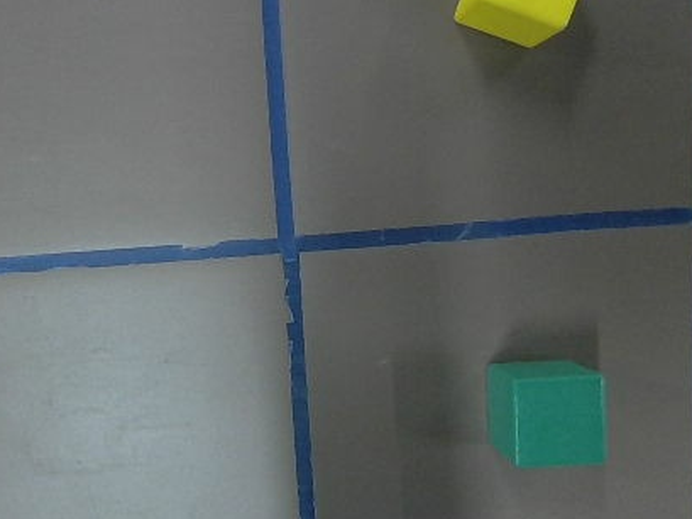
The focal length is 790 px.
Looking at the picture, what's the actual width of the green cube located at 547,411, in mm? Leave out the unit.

67

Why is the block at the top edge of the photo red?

It is yellow, not red.

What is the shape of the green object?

The green object is shaped like a cube.

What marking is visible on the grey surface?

Blue lines cross one another on the grey surface.

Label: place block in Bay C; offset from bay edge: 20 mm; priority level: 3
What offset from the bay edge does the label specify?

The label specifies an offset of 20 mm from the bay edge.

